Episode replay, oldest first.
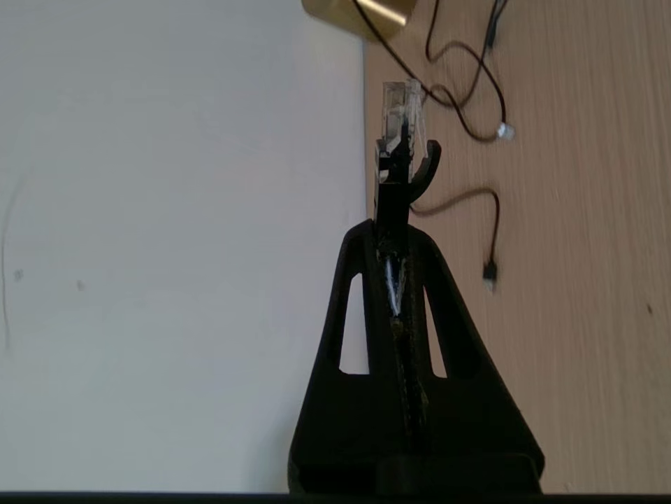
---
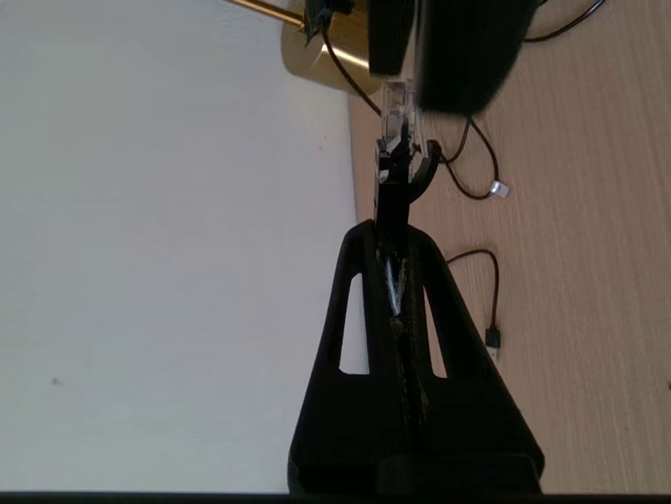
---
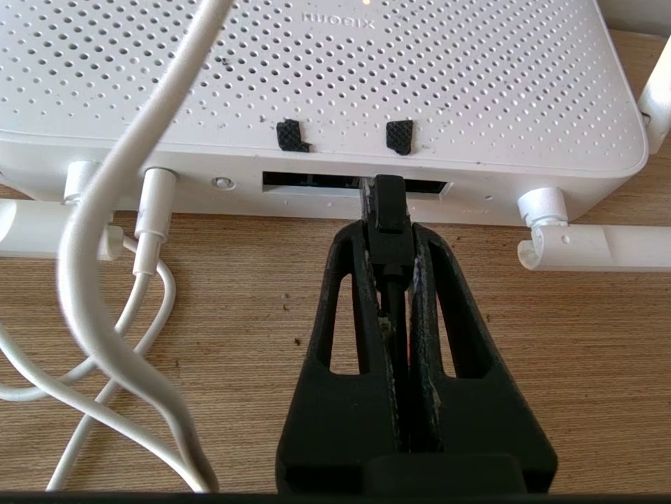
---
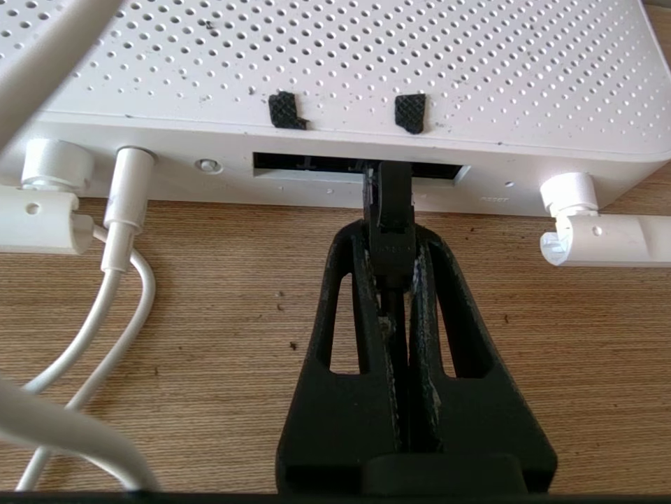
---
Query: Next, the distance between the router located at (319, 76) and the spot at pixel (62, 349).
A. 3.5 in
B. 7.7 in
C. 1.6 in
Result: A
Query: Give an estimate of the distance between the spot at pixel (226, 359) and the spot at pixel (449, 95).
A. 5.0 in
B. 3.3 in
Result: B
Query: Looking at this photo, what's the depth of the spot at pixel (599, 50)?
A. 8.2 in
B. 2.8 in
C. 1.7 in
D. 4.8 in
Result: D
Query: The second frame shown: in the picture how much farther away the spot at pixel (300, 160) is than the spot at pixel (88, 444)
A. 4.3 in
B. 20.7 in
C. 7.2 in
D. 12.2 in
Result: C
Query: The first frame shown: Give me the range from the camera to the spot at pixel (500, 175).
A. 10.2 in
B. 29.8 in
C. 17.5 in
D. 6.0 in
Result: C
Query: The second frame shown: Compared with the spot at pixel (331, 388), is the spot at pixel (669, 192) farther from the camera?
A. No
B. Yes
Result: B
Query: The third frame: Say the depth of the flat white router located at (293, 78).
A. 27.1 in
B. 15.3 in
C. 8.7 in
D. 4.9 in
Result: D
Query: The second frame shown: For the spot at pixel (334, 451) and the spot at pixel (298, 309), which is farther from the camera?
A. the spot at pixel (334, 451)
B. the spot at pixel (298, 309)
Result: B
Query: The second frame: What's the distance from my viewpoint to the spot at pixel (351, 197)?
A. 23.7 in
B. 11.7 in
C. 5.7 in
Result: A
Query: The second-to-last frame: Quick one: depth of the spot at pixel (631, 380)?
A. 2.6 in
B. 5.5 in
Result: B
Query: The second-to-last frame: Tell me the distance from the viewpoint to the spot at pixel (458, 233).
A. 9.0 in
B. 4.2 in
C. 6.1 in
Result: C
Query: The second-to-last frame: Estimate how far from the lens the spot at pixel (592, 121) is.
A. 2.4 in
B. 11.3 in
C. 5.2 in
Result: C
